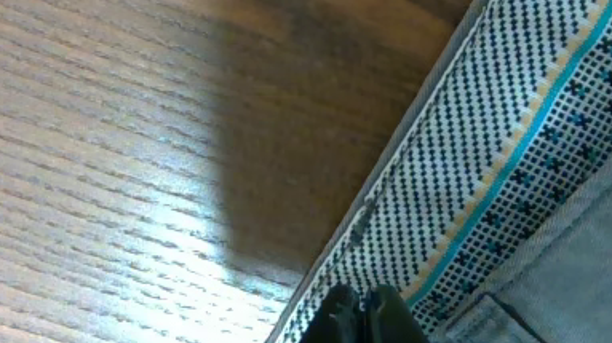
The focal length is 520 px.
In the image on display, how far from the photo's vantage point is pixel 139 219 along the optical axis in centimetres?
11.7

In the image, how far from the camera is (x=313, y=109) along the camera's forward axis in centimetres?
10.6

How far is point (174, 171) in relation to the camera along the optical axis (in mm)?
113

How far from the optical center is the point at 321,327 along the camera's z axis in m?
0.077

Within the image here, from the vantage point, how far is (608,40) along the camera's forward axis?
0.306 feet

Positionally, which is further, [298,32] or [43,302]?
[43,302]

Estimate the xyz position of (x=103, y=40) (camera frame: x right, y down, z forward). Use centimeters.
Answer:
(-4.0, -2.6, 10.6)

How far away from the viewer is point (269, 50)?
0.339 ft

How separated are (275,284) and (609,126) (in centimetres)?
7.9

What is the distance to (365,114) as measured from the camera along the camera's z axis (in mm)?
106

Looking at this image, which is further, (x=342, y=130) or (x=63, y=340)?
(x=63, y=340)

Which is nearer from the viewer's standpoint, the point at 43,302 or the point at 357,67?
the point at 357,67

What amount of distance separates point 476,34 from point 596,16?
0.077 ft

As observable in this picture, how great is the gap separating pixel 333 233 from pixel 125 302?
0.162ft

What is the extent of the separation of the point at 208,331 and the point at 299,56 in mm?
66

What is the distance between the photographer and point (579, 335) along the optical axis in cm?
11.5

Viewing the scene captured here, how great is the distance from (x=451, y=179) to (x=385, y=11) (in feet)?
0.120

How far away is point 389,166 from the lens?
4.14 inches

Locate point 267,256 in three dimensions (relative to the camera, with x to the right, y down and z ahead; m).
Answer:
(-0.008, 0.018, 0.117)

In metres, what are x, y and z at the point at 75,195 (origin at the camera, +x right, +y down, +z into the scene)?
(-0.048, 0.005, 0.117)
